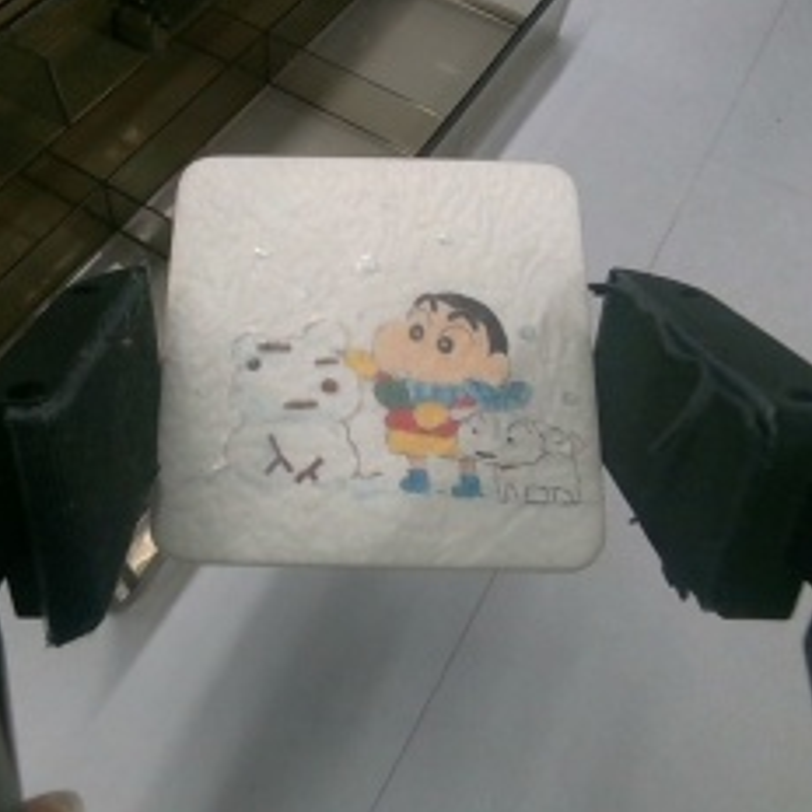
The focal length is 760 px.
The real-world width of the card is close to 52 millimeters.
